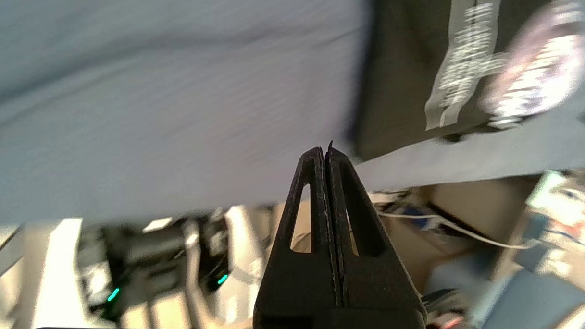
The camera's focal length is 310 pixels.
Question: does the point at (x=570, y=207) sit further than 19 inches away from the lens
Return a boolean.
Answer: true

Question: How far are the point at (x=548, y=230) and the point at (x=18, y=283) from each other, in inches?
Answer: 58.0

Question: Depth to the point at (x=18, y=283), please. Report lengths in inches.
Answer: 22.5

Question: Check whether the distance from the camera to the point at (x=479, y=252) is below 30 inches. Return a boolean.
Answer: false

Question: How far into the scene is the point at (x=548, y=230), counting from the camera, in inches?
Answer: 41.7

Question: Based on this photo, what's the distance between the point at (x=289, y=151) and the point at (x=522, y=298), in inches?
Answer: 61.4

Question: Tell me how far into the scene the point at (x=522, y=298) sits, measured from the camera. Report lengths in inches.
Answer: 53.0

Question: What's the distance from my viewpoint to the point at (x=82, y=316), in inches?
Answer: 24.8

